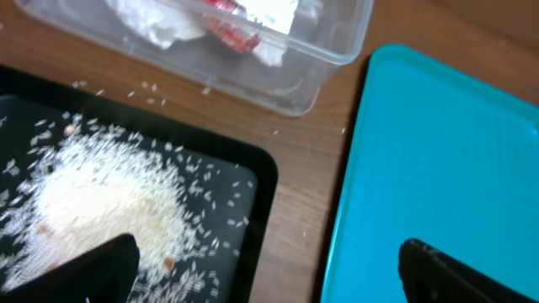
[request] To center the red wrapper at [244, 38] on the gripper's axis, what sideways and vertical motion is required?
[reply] Left 2.0 centimeters, up 5.8 centimeters
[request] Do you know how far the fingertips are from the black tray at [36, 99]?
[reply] 27.2 centimeters
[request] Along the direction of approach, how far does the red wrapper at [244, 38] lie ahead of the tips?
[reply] 16.8 centimeters
